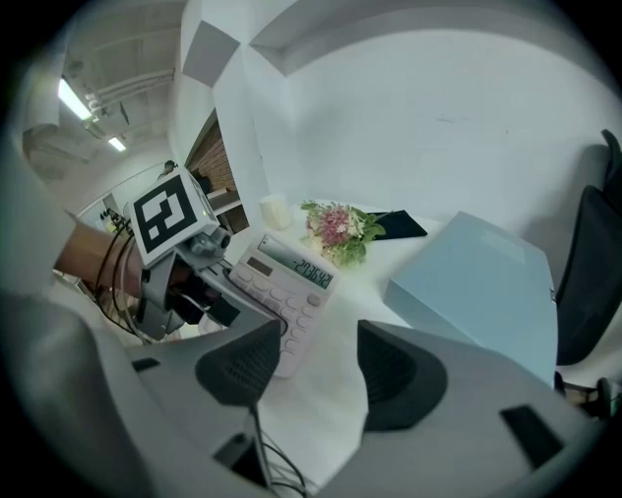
Locate a calculator with one point.
Answer:
(287, 293)
So how far away from us is the point at (297, 179) in this picture in metres? Roughly is fine.
Answer:
0.68 m
Please report the distance between the lens and the point at (236, 289). Use metres. Roughly is fine.
Answer:
0.12 m
